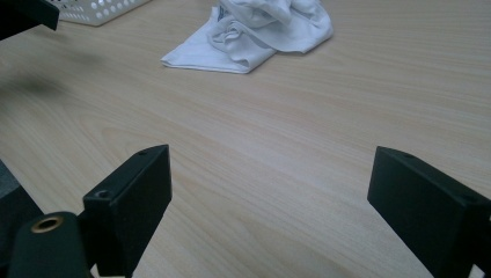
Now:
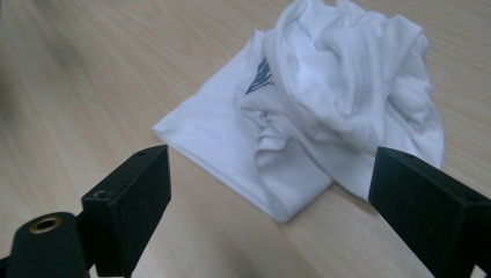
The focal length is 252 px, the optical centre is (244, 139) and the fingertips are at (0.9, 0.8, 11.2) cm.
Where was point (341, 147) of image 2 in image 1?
[271, 30]
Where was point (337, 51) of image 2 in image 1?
out of view
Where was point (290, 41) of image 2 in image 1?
out of view
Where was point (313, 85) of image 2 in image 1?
out of view
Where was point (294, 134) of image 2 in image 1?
[244, 29]
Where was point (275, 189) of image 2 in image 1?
[239, 58]
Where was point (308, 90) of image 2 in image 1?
out of view
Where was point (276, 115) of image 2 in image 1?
[231, 23]
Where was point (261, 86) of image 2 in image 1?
[220, 18]
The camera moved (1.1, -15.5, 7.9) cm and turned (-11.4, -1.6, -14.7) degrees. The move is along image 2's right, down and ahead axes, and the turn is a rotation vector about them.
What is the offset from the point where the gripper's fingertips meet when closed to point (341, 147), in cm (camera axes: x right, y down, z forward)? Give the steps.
Match in image 1: (271, 30)
Lens distortion: small
Corrected for the turn = (271, 30) rotated by (11.4, 1.6, 14.7) degrees = (318, -23)
Disparity in y = -23 - 147 = -170 px
Pixels from centre = -23 - 139 = -162 px
Depth = (focal length * move down - pixels from centre * move ahead) / disparity = (252 * (-15.5) - (-162) * 7.9) / (-170) = (-3906 - (-1279.8)) / (-170) = -2626.2 / (-170) = 15.4 cm
Right of the camera = (x - centre x) * depth / focal length = (341 - 244) * 15.4 / 252 = 5.9 cm
Down from the camera = (y - centre y) * depth / focal length = (147 - 139) * 15.4 / 252 = 0.5 cm
From the fingertips = (right, down, depth) - fingertips = (5.9, 0.5, 15.4) - (0.9, 0.8, 11.2) = (5.0, -0.3, 4.2) cm
Would closing now pinch that exact spot? no
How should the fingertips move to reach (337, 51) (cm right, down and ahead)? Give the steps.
Match in image 1: out of view, so can't triangulate
Estimated depth ≈ 14.4 cm
Right of the camera = (x - centre x) * depth / focal length = (337 - 244) * 14.4 / 252 = 5.3 cm
Down from the camera = (y - centre y) * depth / focal length = (51 - 139) * 14.4 / 252 = -5.0 cm
From the fingertips = (right, down, depth) - fingertips = (5.3, -5.0, 14.4) - (0.9, 0.8, 11.2) = (4.4, -5.8, 3.2) cm
Would closing now pinch that exact spot? no
